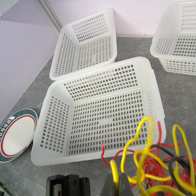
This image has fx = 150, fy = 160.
So how far away from us is pixel (76, 54) in this picture?
Options: 742 mm | 1591 mm
742 mm
Which lies at a shorter distance from the camera: pixel (35, 174) or pixel (5, 89)?
Options: pixel (5, 89) | pixel (35, 174)
pixel (35, 174)
Depth of pixel (192, 114) from the viewer?
Options: 1442 mm | 381 mm | 741 mm
381 mm
